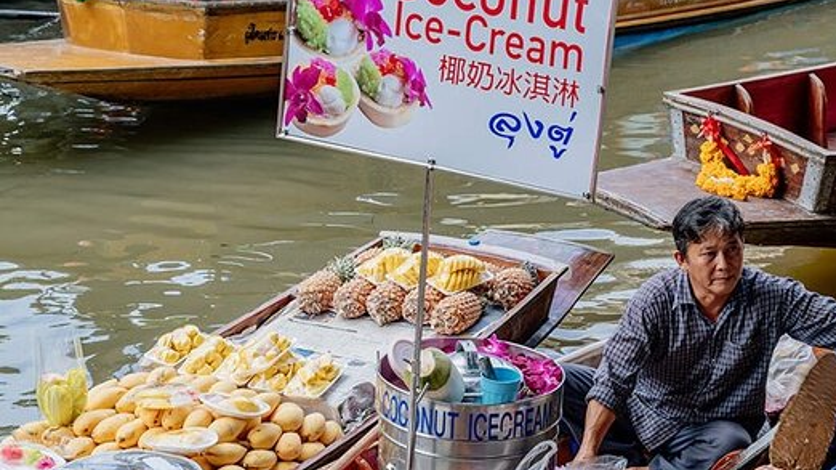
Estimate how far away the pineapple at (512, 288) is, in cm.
565.6
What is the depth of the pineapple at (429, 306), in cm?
555.5
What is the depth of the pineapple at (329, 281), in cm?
567.2
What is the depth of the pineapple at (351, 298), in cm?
562.1
